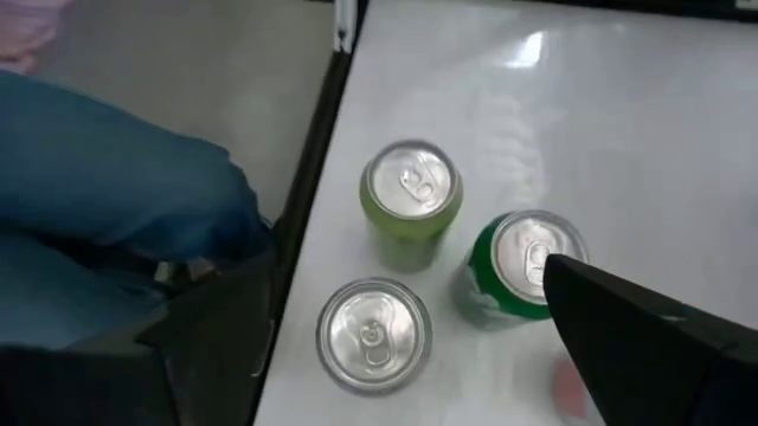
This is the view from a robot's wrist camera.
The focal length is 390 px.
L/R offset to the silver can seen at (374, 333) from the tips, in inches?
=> Left 0.5 inches
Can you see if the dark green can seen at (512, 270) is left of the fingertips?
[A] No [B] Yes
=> [A]
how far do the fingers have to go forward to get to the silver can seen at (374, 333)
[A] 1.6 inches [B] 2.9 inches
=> [B]
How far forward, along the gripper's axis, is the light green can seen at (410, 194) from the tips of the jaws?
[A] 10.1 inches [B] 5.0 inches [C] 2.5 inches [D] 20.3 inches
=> [B]
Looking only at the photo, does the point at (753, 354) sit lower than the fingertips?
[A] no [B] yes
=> [B]
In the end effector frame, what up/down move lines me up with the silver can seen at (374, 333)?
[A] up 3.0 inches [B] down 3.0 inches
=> [B]
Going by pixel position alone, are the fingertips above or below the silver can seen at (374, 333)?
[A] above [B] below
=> [A]
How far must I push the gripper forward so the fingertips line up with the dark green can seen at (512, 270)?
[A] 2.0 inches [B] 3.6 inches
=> [B]
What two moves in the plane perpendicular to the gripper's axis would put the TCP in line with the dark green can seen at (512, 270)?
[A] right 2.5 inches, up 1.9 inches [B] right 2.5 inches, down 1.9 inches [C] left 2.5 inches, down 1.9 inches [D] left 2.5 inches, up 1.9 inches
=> [B]
